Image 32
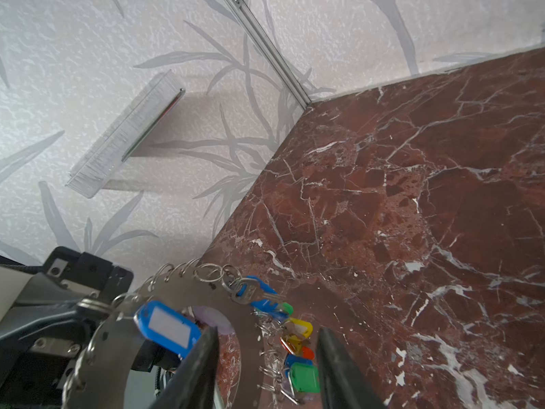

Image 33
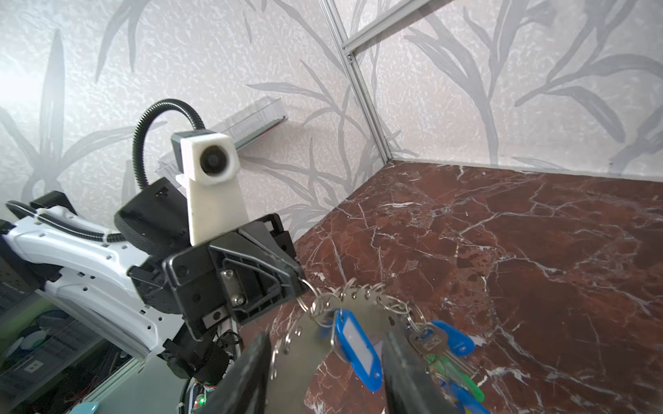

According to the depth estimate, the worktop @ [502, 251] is 399 mm from the camera.
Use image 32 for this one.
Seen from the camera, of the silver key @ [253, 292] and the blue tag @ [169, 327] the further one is the silver key.
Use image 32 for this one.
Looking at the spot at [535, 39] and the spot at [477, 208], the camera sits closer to the spot at [477, 208].
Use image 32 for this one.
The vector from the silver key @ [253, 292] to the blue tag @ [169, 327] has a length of 54 mm.
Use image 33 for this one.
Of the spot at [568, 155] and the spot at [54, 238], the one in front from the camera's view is the spot at [54, 238].
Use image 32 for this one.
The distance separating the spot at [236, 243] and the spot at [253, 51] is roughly 591 mm.
